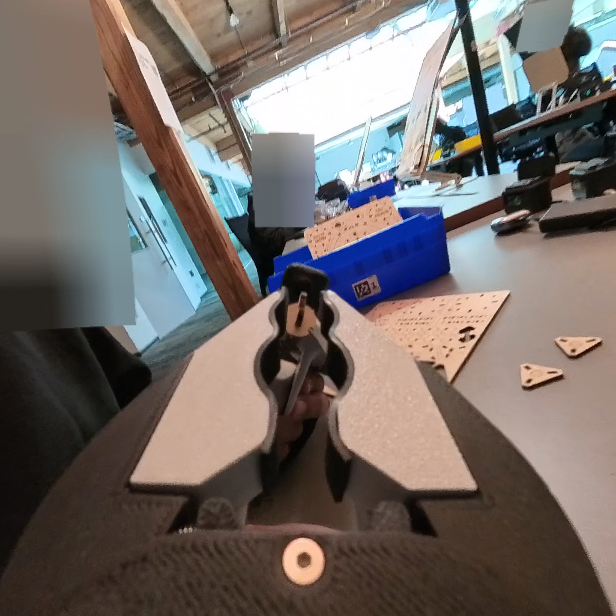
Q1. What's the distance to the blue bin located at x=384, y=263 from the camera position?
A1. About 52.9 centimetres.

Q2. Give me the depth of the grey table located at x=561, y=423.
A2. About 21.6 centimetres.

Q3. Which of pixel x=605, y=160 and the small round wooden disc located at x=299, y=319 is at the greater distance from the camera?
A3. Pixel x=605, y=160.

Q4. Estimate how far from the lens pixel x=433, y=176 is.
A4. About 126.9 centimetres.

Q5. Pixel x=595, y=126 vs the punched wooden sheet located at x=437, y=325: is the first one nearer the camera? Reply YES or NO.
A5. NO.

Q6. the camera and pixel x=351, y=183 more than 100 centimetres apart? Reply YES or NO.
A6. YES.

